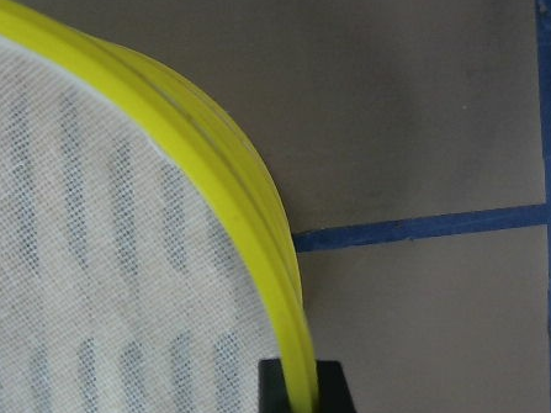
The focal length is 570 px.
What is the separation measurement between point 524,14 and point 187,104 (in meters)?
0.177

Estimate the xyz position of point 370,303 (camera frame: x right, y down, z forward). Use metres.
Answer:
(0.045, 0.046, 0.275)

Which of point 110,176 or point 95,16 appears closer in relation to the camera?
point 110,176

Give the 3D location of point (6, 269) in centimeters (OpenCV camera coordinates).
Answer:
(-7.5, 1.8, 15.9)

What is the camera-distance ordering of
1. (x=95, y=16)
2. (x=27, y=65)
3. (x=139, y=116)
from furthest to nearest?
(x=95, y=16), (x=27, y=65), (x=139, y=116)

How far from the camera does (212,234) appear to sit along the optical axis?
155mm

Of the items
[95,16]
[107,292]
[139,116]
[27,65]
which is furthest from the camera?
[95,16]

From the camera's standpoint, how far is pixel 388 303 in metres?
0.275

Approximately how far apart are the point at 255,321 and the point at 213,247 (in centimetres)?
2.3

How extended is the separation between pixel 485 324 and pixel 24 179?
0.719 ft

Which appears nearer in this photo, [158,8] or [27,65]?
[27,65]

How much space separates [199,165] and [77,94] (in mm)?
46

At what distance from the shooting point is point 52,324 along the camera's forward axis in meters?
0.163

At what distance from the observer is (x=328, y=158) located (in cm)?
26.1

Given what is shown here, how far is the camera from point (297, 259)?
269mm

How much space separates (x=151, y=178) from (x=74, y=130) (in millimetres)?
23

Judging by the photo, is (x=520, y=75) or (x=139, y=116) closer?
(x=139, y=116)

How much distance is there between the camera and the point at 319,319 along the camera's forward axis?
0.904ft

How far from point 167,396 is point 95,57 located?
99 mm

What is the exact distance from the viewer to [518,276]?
27.5cm

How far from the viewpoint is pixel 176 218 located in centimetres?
15.5

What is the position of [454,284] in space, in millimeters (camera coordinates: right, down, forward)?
(84, 37, 274)

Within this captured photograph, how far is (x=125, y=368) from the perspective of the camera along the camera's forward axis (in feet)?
0.542
